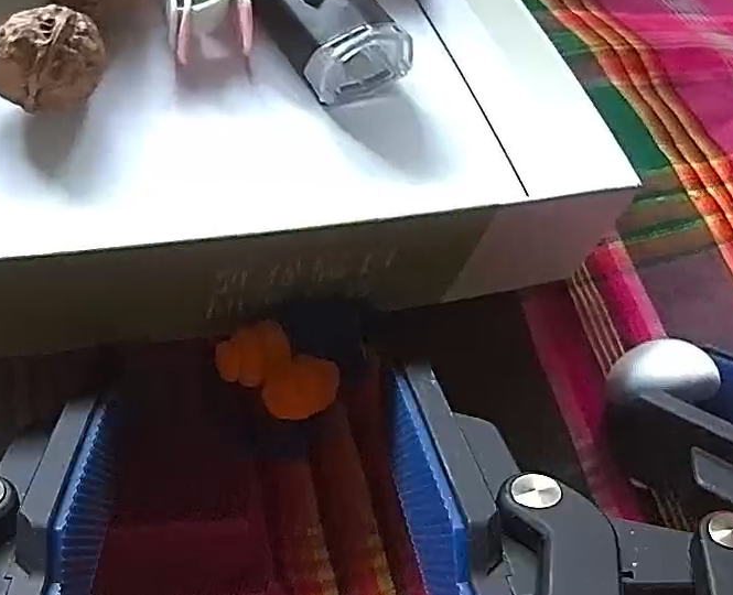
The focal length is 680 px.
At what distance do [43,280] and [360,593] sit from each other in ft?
0.256

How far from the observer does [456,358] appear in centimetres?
14.6

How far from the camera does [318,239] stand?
0.112 m

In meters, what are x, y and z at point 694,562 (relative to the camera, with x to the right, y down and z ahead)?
(0.043, 0.035, 0.077)

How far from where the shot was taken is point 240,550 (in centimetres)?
11.5

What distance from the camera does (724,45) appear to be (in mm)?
247

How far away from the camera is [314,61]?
0.541ft

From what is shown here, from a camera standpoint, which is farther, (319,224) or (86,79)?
(86,79)

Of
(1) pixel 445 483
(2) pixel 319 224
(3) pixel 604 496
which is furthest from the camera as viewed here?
(3) pixel 604 496

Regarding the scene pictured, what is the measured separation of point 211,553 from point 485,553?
0.182 ft

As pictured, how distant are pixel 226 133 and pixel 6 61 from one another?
0.186 ft

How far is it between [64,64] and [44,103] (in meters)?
0.011

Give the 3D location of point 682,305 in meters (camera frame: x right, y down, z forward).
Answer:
(0.085, 0.005, 0.168)

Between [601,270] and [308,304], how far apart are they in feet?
0.269

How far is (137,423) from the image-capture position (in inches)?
4.80

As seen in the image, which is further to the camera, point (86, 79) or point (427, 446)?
point (86, 79)

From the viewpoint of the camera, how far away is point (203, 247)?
0.105m

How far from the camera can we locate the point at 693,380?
131 mm

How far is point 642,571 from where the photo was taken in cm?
7.7

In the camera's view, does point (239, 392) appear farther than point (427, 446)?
Yes

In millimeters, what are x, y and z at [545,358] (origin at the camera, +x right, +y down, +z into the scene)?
(40, 14, 150)

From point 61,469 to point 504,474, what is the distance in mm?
60

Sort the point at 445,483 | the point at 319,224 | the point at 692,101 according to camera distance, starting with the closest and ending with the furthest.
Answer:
the point at 445,483 → the point at 319,224 → the point at 692,101
